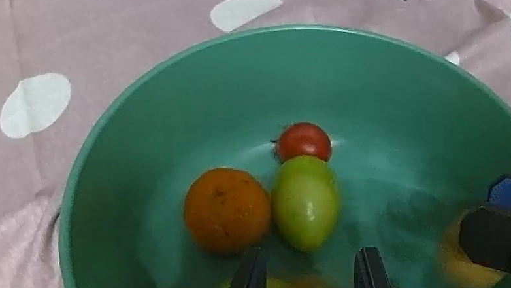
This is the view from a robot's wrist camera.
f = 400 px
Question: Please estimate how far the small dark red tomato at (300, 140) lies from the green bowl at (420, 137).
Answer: 7.1 centimetres

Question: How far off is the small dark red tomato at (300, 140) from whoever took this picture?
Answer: 22.8 centimetres

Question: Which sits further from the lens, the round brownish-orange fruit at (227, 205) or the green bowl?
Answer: the green bowl

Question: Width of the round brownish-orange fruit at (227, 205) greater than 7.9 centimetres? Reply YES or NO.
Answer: NO

